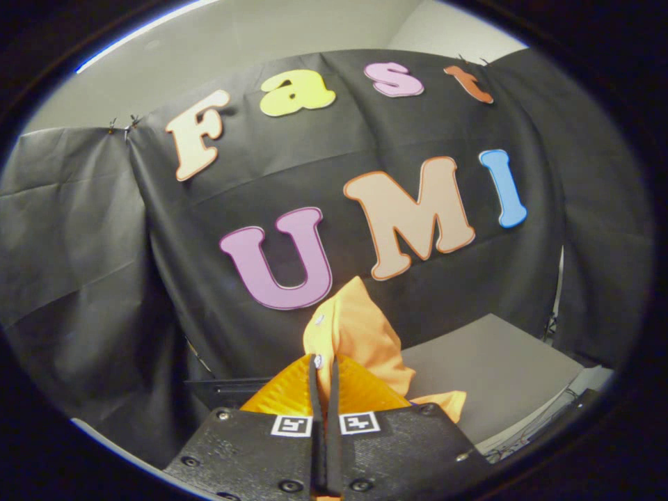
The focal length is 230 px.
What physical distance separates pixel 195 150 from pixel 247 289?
1.346ft

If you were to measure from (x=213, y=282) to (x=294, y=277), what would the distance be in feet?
0.657

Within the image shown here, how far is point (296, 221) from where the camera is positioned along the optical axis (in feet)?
1.564

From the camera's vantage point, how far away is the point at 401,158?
18.31 inches

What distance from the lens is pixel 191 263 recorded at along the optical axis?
473mm

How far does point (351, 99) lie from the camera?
0.436 metres

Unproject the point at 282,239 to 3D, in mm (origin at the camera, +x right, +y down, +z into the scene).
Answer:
(-111, -28, 489)

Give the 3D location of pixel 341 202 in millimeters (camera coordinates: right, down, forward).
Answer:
(16, -118, 475)

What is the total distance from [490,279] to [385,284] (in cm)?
29.5

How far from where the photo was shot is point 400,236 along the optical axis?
481mm

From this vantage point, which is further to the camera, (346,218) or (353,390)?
(346,218)

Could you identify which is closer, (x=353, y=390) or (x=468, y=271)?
(x=353, y=390)

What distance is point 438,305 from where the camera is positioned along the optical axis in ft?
1.664

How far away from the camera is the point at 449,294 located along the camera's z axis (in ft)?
1.648

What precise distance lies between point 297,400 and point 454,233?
0.514m

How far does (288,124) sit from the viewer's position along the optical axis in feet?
1.486

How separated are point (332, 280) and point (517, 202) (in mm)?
557

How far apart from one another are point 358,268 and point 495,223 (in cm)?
38.4

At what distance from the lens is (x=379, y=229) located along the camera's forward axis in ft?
1.571

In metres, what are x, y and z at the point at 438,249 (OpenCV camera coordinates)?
(0.238, -0.005, 0.484)

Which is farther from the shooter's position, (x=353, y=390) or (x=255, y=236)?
(x=255, y=236)
